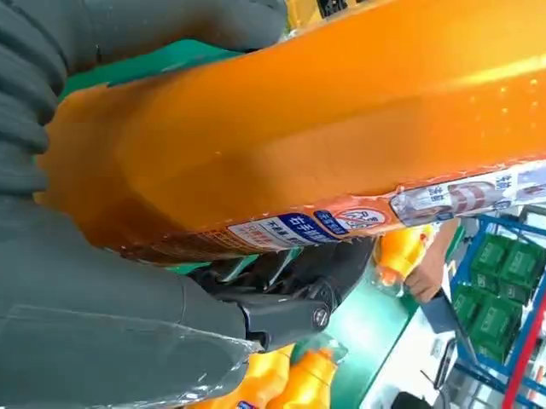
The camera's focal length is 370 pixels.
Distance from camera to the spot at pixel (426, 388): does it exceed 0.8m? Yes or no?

Yes.

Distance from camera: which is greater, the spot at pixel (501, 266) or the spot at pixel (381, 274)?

The spot at pixel (501, 266).

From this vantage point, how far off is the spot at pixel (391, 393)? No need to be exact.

0.9m.

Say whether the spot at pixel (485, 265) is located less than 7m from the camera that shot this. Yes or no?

Yes.

